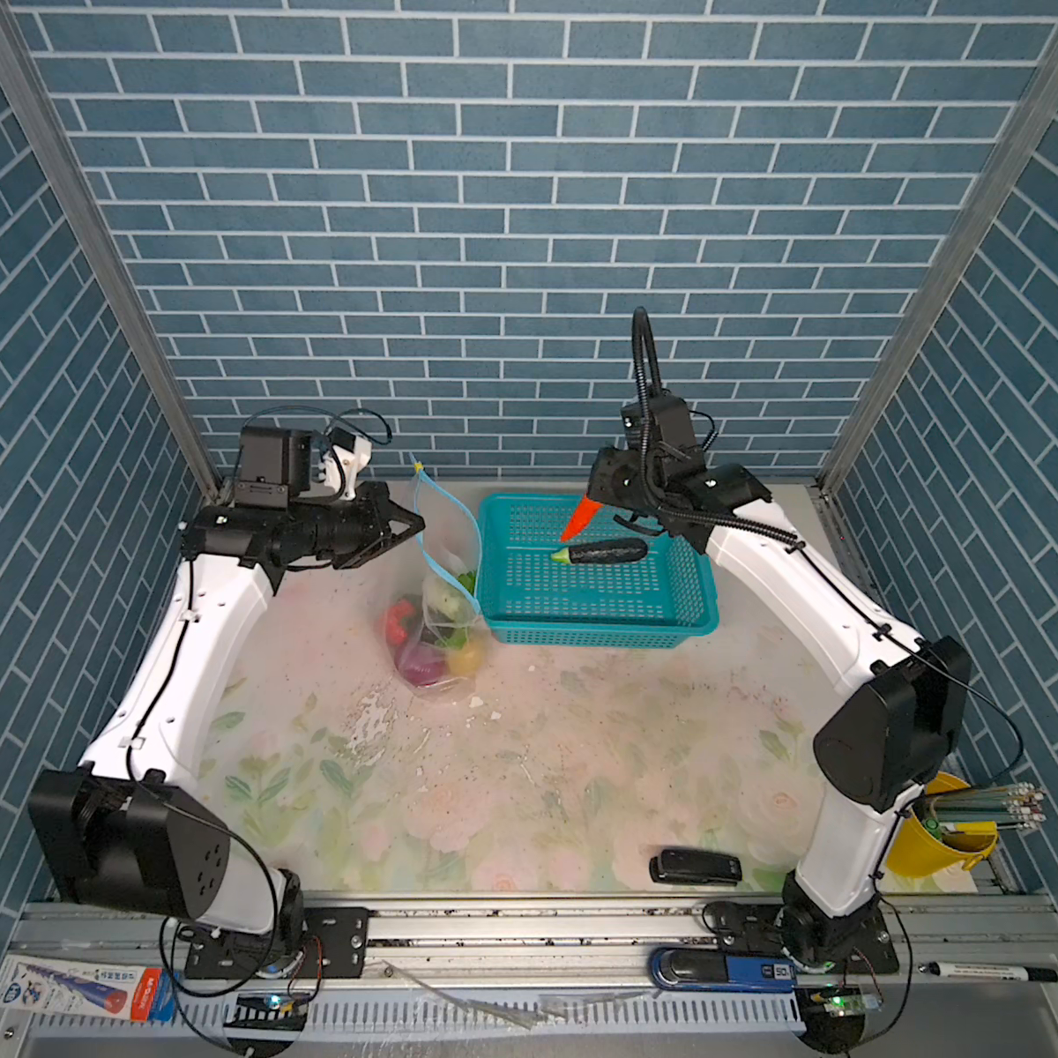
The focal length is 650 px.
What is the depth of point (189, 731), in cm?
45.0
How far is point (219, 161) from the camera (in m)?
0.83
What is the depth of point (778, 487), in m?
1.25
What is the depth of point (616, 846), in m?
0.82
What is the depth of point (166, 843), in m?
0.40
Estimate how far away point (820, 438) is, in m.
1.21
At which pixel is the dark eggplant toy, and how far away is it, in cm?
(580, 555), 108.4 cm
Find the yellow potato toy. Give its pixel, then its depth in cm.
(469, 656), 91.2 cm
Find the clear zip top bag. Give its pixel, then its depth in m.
(444, 643), 0.838 m
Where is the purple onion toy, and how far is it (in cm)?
(421, 664), 91.8 cm
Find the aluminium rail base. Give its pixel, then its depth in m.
(55, 946), 0.758 m
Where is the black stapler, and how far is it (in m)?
(675, 866), 0.773 m
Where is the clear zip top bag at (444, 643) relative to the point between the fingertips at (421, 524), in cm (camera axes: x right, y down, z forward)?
2.1, 15.2, 7.4
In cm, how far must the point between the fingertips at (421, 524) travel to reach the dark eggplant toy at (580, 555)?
39.6
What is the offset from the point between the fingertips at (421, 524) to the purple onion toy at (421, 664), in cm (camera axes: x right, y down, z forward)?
-1.8, 19.5, 15.4
